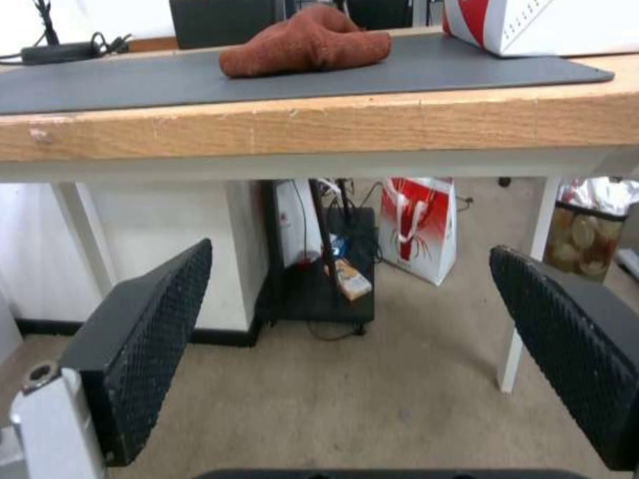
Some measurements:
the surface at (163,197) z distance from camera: 103.5 centimeters
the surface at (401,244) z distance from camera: 145.4 centimeters
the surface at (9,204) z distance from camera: 114.8 centimeters
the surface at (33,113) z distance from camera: 25.6 centimeters
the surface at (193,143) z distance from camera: 22.3 centimeters
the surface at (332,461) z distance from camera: 89.2 centimeters
